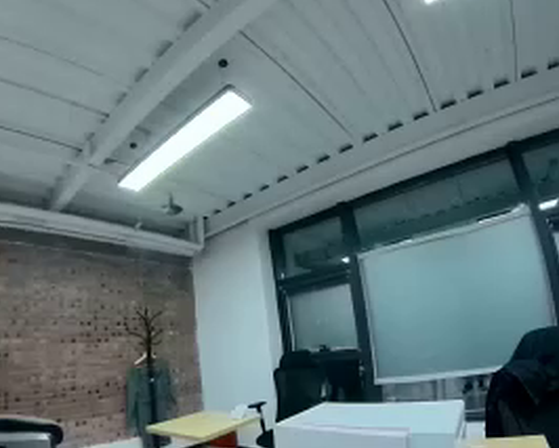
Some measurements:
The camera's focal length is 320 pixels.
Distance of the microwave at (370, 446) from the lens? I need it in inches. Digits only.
24.1

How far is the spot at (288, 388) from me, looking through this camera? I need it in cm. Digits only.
279.0

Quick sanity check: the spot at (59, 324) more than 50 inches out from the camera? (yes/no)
yes

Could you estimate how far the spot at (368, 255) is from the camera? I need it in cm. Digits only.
334.2

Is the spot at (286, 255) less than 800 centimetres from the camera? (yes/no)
yes

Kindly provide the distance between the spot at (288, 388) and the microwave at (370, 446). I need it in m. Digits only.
2.425

